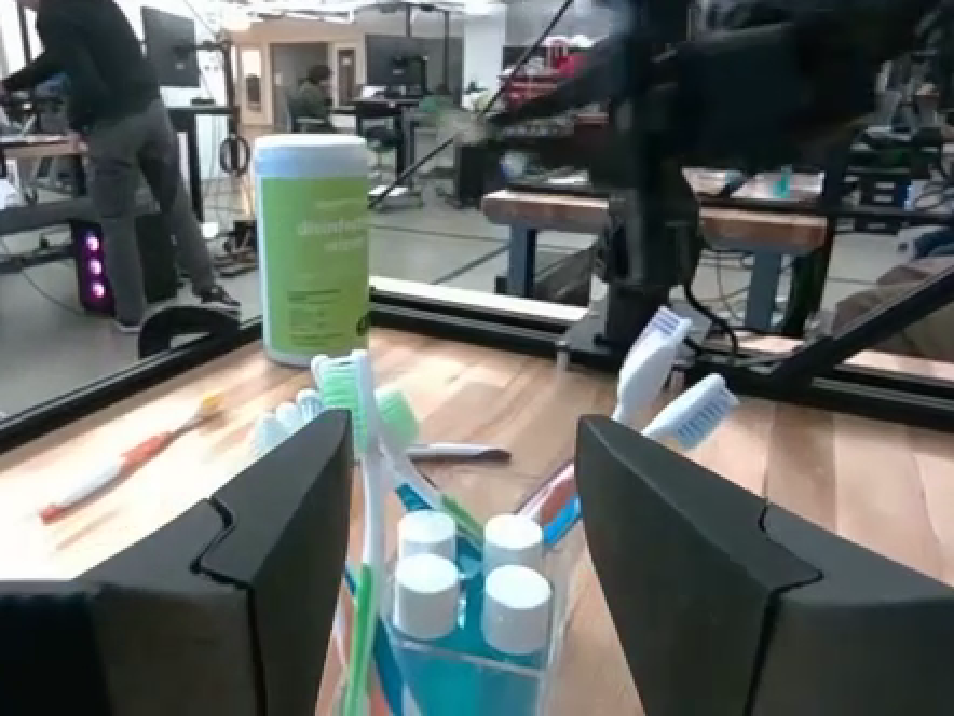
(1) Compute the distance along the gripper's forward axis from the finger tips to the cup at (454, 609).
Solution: 103 mm.
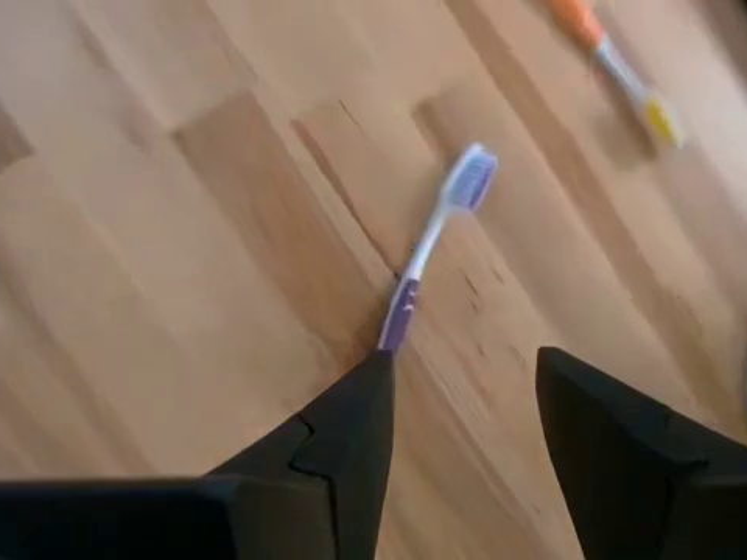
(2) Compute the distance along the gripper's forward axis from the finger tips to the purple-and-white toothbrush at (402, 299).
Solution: 104 mm.
